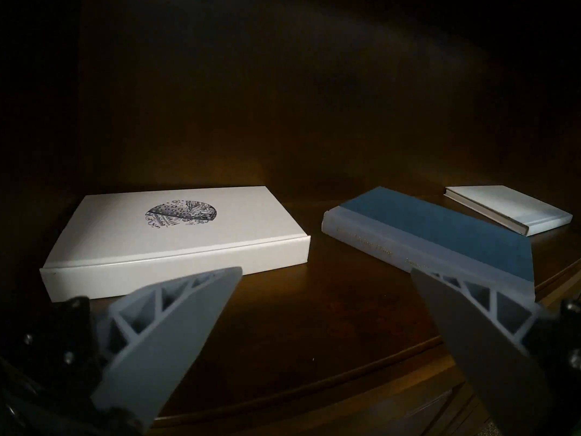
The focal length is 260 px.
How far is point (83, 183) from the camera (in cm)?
28.6
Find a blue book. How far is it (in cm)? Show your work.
Pixel: (441, 230)
Edge pixels: (332, 208), (533, 275)
Span in pixels = √((533 − 332)² + (275 − 208)²) = 212 px
Real span ≈ 24.1 cm
Depth = focal length × real span ÷ span in pixels = 260 × 24.1 ÷ 212 = 29.6 cm
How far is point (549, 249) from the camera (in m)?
0.384
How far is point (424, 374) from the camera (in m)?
0.184
